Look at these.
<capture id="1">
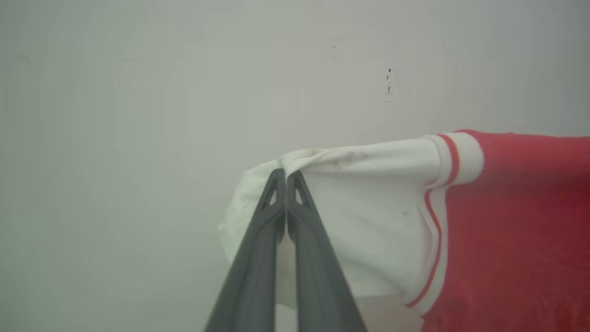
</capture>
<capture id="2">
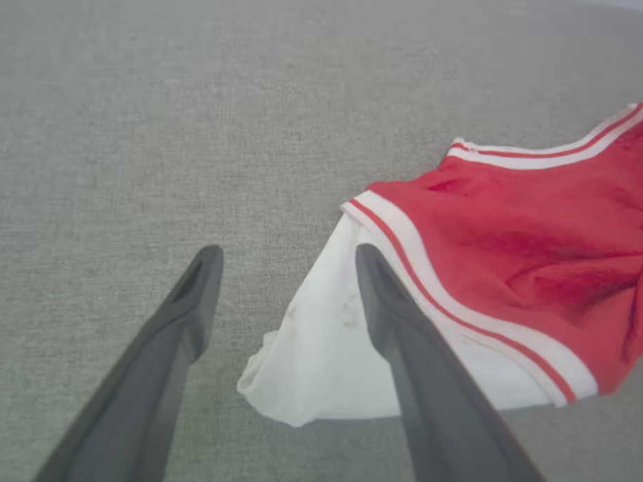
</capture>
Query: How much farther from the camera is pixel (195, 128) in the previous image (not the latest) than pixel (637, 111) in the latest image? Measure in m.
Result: 0.283 m.
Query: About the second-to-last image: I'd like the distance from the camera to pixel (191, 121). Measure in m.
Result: 0.506 m.
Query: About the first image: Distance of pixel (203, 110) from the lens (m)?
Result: 0.510 m.
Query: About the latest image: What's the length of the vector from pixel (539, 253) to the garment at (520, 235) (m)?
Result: 0.016 m.
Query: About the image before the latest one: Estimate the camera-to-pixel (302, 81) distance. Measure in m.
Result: 0.540 m.
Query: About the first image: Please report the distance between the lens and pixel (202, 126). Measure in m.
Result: 0.512 m.
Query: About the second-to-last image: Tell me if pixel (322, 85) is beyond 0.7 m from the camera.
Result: No.
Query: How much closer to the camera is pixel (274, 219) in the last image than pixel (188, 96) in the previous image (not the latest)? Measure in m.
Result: 0.323 m.
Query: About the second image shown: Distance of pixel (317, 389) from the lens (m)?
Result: 0.144 m.
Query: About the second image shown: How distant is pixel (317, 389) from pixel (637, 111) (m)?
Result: 0.268 m.
